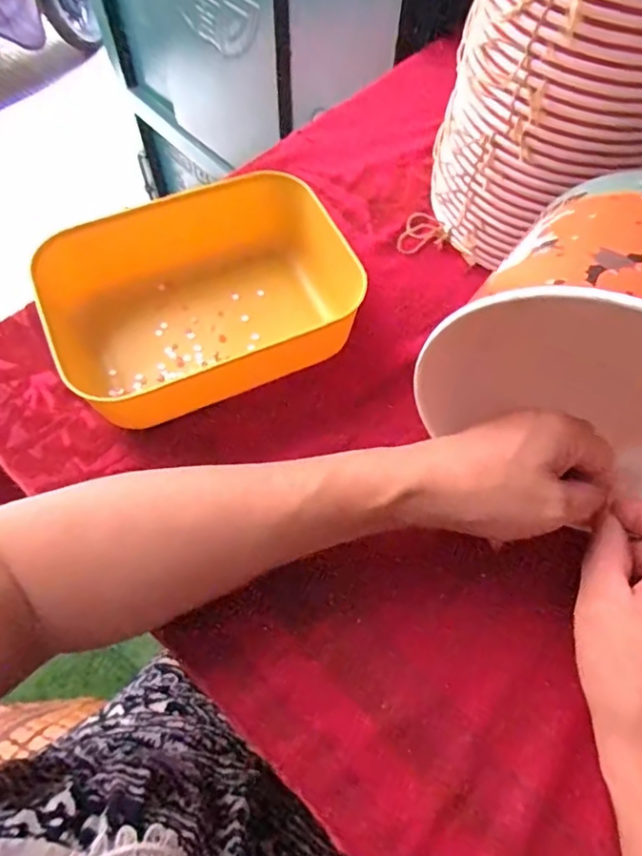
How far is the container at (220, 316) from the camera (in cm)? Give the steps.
Edges: (50, 352), (353, 250)
True span ≈ 21.6 cm
Span in pixels = √((353 − 50)² + (352 − 250)²) = 320 px
Focal length ≈ 560 px
Depth = focal length × true span / span in pixels = 560 × 21.6 / 320 = 37.8 cm
